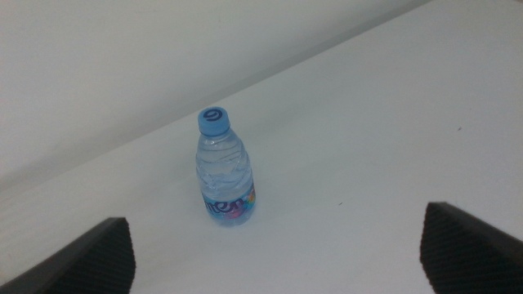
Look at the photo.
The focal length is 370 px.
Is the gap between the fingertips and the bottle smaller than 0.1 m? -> No
